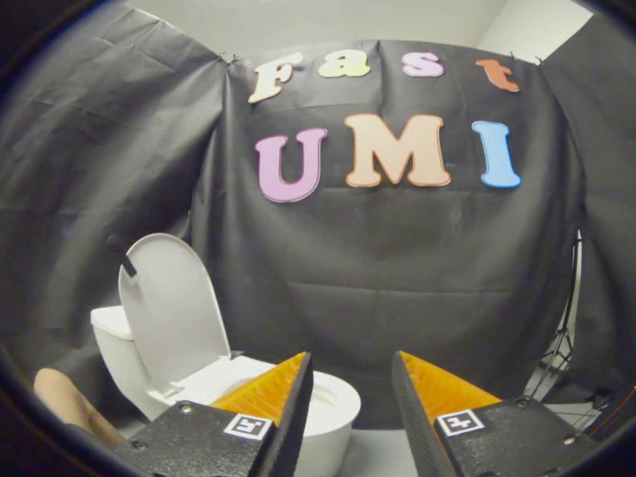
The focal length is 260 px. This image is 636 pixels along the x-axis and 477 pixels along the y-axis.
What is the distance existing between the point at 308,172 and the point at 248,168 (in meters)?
0.194

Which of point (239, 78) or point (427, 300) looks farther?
point (239, 78)

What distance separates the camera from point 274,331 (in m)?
0.640

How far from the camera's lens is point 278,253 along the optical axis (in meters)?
0.645

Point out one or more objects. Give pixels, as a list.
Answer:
- toilet (327, 417)

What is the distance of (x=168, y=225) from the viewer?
622 millimetres

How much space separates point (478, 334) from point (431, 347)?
12.5 cm

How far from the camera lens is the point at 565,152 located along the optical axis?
1.392 ft

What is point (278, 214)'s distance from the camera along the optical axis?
659 mm

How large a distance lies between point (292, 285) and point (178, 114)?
70.6 centimetres

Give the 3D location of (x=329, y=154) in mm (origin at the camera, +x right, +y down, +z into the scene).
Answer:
(24, -246, 624)

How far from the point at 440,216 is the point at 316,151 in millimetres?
362

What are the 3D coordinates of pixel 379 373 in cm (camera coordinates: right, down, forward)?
(14.3, 39.3, 55.6)

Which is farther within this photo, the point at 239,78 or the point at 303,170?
the point at 239,78

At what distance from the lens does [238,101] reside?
752 mm

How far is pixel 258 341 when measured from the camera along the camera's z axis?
2.141ft

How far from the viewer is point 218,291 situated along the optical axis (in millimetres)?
696

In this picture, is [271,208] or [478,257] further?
[271,208]
